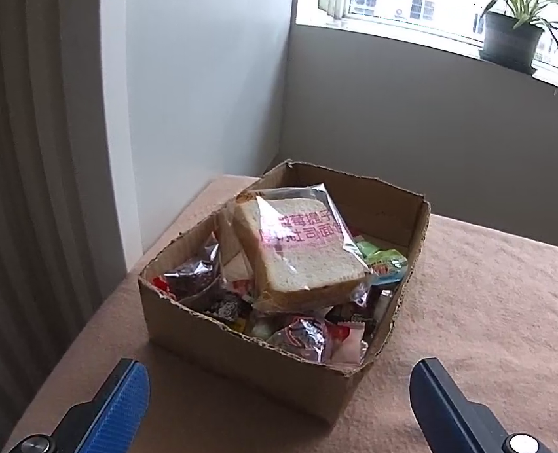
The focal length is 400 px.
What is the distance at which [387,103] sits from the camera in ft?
2.752

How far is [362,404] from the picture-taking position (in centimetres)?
25.0

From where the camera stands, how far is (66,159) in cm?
28.8

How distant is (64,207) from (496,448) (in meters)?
0.345

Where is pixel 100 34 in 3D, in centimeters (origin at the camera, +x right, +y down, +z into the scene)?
(-12.1, -13.3, 23.3)

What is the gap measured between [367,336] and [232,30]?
431 mm

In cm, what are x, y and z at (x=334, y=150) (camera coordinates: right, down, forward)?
(12.8, -17.7, 92.2)

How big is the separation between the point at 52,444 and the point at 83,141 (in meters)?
0.260

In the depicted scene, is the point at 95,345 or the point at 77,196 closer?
the point at 95,345

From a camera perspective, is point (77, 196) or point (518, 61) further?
point (518, 61)

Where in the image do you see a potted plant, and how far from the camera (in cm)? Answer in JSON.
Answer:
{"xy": [513, 36], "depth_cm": 69.6}

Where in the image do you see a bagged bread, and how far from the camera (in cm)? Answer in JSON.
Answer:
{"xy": [300, 246], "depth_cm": 29.8}

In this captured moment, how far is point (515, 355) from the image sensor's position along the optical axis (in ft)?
0.973

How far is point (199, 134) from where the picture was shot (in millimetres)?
484

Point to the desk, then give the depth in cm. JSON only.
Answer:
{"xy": [515, 317], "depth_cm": 34.0}

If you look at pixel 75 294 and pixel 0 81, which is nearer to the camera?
pixel 0 81

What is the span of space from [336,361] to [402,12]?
153.7 cm

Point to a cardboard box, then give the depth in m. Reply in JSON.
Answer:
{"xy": [287, 382], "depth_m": 0.210}

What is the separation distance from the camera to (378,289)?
0.306 metres

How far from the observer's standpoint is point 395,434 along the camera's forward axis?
227 millimetres

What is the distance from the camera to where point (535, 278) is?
0.395m
